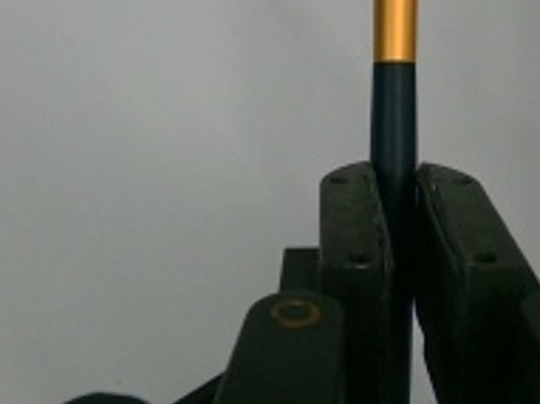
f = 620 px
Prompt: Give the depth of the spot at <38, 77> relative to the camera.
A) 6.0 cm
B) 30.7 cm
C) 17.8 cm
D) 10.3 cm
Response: C

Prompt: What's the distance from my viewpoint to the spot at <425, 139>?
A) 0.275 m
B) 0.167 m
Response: B

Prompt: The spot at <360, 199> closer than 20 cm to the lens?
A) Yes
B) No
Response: A

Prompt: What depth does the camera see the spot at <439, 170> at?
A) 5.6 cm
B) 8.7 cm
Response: B

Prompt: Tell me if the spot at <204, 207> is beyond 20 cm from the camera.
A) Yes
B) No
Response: B

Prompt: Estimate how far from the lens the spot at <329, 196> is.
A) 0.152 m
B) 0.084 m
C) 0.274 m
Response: B

